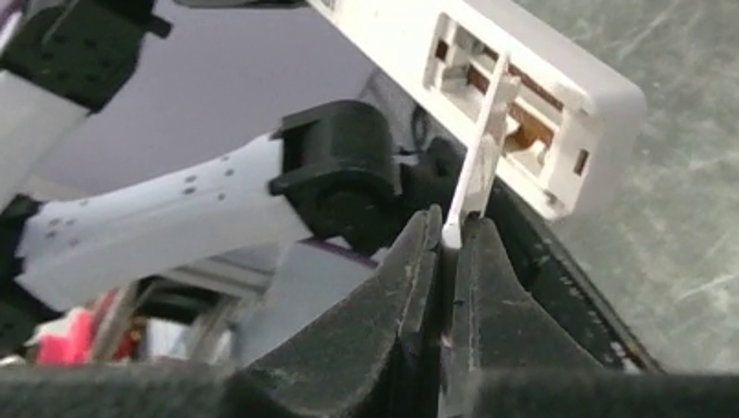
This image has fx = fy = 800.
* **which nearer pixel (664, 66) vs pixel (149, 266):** Pixel (664, 66).
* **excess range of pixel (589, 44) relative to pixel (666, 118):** 0.088 m.
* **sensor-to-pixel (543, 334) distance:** 0.088 m.
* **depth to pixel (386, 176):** 0.516 m.
